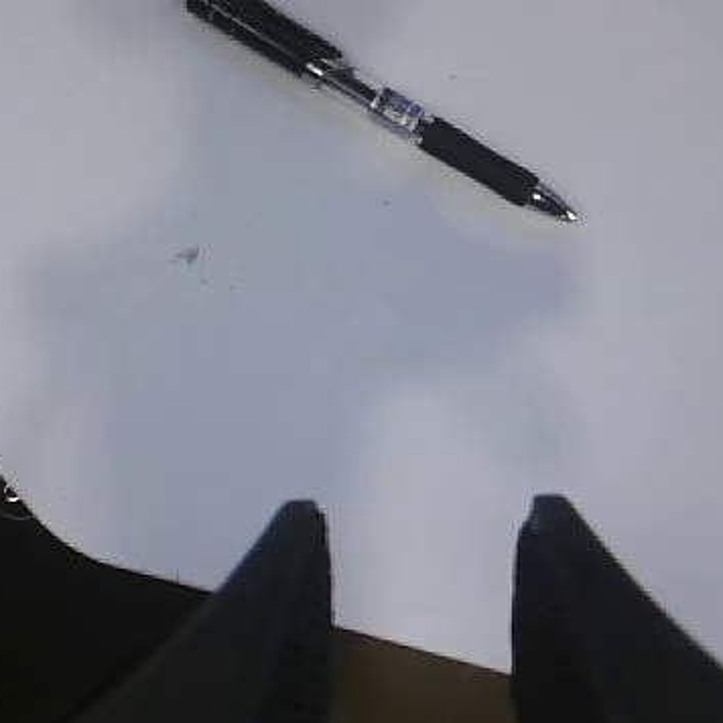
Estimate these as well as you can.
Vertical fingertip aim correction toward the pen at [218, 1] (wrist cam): Up.
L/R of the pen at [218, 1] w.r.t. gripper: Left.
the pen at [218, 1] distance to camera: 31cm.
